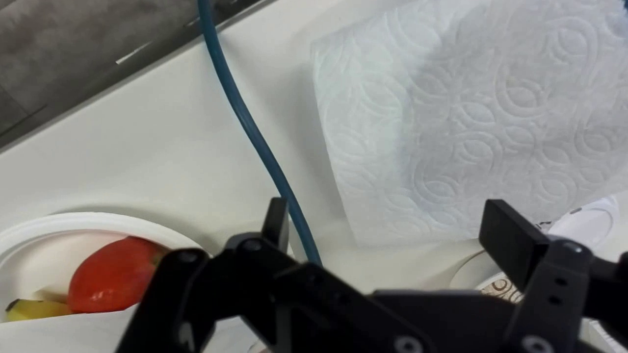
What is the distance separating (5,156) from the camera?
263 mm

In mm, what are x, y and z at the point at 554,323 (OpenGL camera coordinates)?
(49, -30, -75)

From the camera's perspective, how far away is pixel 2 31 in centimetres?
97.5

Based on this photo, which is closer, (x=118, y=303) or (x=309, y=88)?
(x=309, y=88)

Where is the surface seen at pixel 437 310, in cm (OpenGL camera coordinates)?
(3.0, -3.3, -9.0)

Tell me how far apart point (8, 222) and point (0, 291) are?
7.4 centimetres

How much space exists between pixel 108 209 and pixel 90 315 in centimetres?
8.9

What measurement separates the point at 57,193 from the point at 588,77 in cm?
37.2

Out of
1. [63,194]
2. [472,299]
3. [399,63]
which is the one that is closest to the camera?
[472,299]

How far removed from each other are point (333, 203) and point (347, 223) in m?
0.028

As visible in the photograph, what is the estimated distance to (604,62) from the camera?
20.1 cm

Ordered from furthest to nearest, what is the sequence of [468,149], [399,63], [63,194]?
[63,194], [468,149], [399,63]

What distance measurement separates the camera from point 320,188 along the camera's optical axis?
30.9 centimetres

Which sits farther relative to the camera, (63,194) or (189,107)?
(63,194)

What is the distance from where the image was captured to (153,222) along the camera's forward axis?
307 millimetres

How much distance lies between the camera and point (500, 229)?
0.143 m

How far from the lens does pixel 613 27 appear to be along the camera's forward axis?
0.631 ft

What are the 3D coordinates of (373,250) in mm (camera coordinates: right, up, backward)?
(57, -71, -355)

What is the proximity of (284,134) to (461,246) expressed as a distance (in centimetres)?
21.9

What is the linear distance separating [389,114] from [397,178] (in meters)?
0.045

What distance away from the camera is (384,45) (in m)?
0.196

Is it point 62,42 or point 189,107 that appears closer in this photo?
point 189,107

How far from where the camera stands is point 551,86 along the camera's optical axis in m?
0.205
